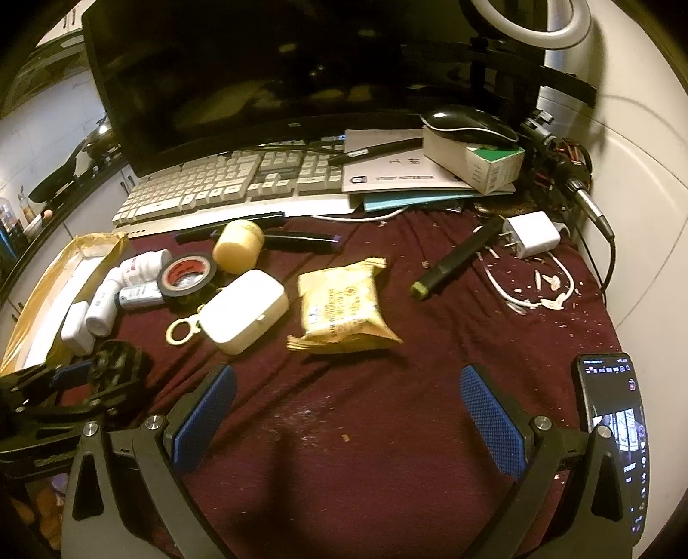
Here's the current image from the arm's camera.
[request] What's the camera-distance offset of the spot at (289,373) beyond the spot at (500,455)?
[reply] roughly 9.5 centimeters
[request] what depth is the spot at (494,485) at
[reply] roughly 9.9 centimeters
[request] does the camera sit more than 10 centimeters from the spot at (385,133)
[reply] yes
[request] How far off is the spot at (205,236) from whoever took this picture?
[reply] roughly 27.0 centimeters
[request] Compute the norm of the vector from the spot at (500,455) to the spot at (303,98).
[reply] roughly 41.1 centimeters
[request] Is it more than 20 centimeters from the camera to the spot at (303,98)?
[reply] yes
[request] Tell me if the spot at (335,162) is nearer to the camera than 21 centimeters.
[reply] no
